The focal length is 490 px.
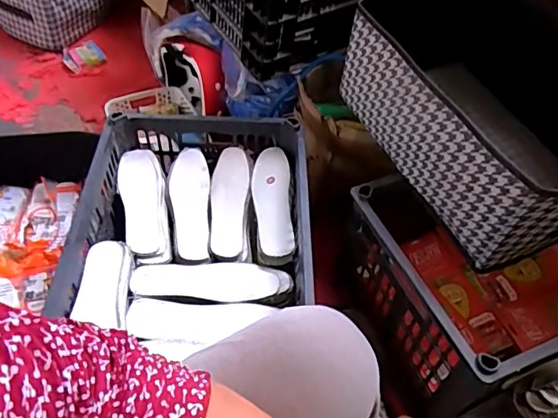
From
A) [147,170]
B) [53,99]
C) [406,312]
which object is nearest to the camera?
[406,312]

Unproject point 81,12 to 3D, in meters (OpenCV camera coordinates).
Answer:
(-0.602, -0.600, 1.500)

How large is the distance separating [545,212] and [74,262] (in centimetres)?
62.4

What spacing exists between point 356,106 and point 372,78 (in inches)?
3.11

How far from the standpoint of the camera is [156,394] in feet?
1.056

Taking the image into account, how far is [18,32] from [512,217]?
1.584 meters

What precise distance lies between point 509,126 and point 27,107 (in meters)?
1.189

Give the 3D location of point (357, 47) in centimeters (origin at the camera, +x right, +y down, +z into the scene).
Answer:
(12.4, -25.6, 78.1)

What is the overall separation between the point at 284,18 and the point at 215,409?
689mm

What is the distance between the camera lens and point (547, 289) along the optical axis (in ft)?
2.974

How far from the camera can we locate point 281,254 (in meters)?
0.772

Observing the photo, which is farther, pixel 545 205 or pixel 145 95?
pixel 145 95

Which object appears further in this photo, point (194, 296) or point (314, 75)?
point (314, 75)

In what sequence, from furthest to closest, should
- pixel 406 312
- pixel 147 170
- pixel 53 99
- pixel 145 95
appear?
pixel 53 99, pixel 145 95, pixel 147 170, pixel 406 312

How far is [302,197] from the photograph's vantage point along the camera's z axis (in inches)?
29.65

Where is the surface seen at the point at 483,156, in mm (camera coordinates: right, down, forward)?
(253, -64, 612)

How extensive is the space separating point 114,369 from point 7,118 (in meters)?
1.222

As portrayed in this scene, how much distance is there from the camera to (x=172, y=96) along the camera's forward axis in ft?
4.039

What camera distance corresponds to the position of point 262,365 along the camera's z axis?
1.313ft

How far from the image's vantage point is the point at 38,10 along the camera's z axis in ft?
4.779

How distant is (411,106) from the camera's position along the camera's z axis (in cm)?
70.3

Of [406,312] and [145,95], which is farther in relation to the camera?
[145,95]

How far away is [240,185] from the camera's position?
2.880 ft
